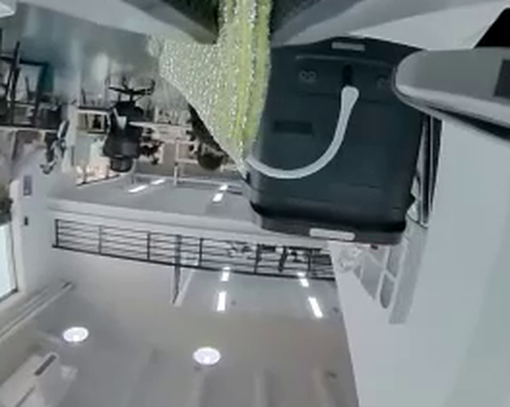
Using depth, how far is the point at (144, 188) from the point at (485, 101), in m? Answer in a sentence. Measured point to point, the point at (144, 188) and the point at (485, 101) are 6.54 m apart.
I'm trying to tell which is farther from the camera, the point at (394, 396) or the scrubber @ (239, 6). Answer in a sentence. Given the point at (394, 396) and the scrubber @ (239, 6), the farther one from the lens is the point at (394, 396).
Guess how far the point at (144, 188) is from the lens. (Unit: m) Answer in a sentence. Along the camera's viewing axis, the point at (144, 188) is 6.13 m out.
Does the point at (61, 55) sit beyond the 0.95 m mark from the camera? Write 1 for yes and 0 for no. 1
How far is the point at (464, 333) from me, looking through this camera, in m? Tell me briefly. The point at (464, 333) sits 0.52 m from the camera.
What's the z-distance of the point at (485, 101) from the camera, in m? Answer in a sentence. The camera sees the point at (485, 101) at a depth of 0.11 m.
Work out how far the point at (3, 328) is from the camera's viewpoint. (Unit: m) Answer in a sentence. Seen from the camera, the point at (3, 328) lies at a depth of 3.85 m.
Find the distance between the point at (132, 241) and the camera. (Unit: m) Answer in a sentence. In camera coordinates, the point at (132, 241) has a depth of 6.08 m.
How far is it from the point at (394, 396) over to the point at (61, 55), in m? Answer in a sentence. The segment joining the point at (394, 396) and the point at (61, 55) has a length of 3.41 m.
